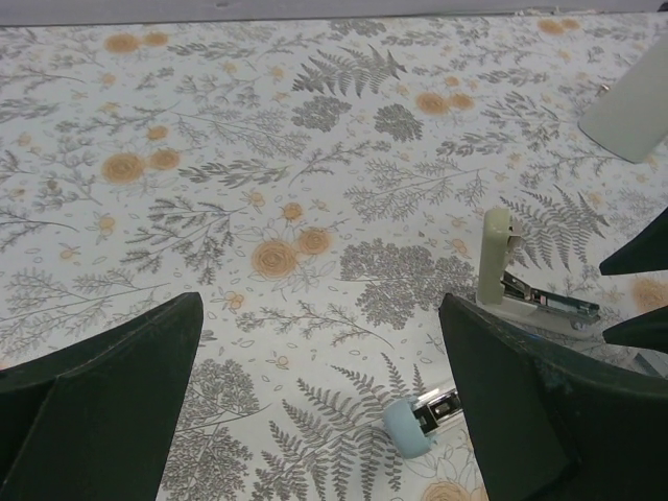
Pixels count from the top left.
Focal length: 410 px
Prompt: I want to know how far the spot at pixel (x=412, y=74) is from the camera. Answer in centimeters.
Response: 52.3

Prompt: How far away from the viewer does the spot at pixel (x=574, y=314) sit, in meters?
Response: 0.344

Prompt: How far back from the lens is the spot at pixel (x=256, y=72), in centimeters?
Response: 49.5

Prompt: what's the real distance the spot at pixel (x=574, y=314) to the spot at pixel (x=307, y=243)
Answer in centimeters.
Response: 23.9

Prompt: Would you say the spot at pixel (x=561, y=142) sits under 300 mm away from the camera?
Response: no

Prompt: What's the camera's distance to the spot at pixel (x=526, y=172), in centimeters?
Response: 45.7

